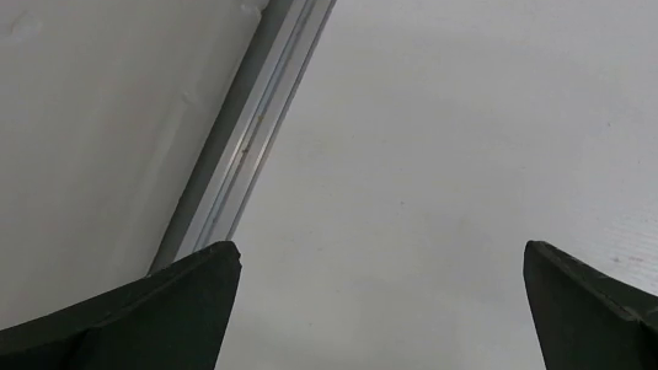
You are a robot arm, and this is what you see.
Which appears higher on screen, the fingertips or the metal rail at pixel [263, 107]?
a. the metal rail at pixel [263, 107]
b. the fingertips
a.
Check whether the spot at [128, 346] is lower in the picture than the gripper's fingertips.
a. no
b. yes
b.
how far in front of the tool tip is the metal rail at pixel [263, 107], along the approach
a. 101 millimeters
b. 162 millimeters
b.
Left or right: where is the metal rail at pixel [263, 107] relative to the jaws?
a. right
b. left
b.
